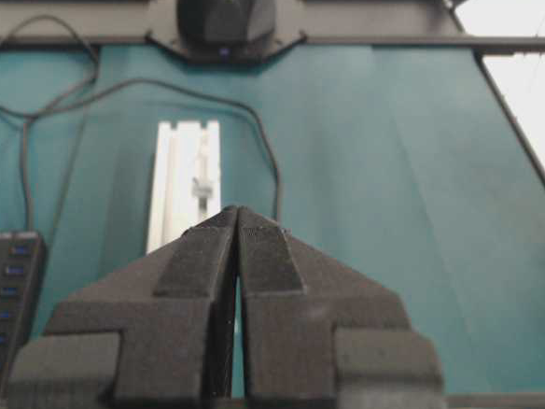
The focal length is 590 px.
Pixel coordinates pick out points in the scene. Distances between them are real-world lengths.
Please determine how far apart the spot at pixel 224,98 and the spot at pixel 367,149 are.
163 mm
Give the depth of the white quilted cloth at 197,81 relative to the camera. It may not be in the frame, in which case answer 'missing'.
missing
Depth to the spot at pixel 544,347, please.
450 mm
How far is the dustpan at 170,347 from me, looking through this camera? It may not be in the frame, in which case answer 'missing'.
missing
